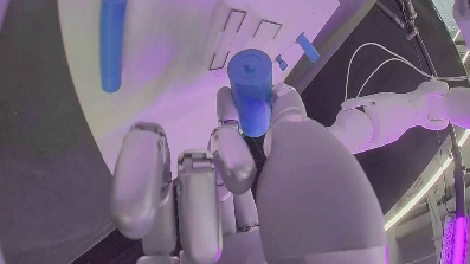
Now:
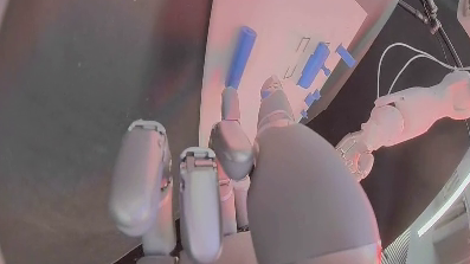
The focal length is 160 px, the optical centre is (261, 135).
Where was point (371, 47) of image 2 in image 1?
[341, 46]
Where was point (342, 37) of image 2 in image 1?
[306, 26]
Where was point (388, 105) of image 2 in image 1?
[357, 110]
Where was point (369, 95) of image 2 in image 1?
[336, 96]
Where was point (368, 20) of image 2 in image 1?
[340, 14]
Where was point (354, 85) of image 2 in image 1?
[321, 84]
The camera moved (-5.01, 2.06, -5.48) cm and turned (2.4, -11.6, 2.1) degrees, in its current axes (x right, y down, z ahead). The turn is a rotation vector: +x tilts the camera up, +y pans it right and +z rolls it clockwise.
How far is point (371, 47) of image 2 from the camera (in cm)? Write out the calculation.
Same point in image 1: (341, 46)
Lens distortion: too large to triangulate
Depth by eye: about 61.7 cm
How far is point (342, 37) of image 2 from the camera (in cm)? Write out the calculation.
Same point in image 1: (306, 26)
Lens distortion: too large to triangulate
Depth by eye: about 28.3 cm
